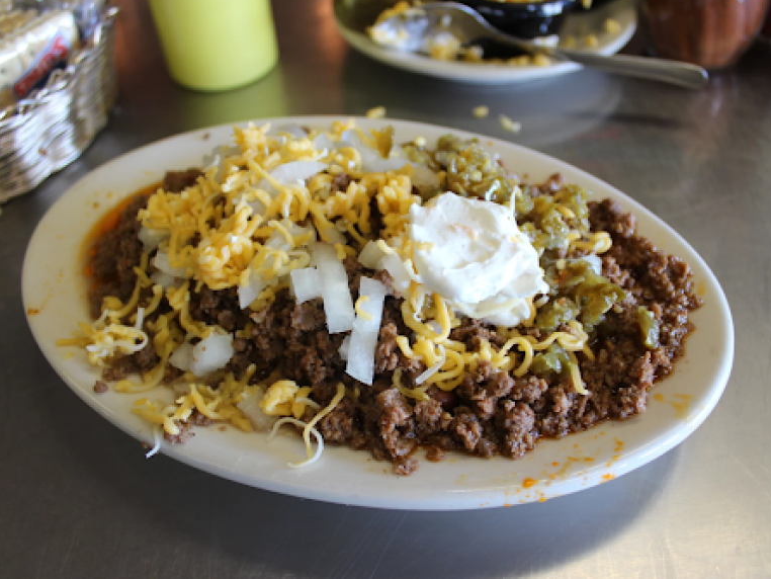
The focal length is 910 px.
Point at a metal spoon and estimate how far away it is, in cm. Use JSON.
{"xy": [481, 29], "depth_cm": 56.6}
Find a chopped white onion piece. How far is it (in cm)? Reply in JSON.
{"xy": [366, 332], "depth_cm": 34.8}
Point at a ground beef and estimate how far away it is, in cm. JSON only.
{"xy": [481, 389], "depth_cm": 34.6}
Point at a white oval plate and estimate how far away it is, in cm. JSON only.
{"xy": [351, 466], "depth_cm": 32.9}
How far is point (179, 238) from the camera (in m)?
0.38
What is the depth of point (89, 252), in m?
0.41
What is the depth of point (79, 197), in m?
0.43
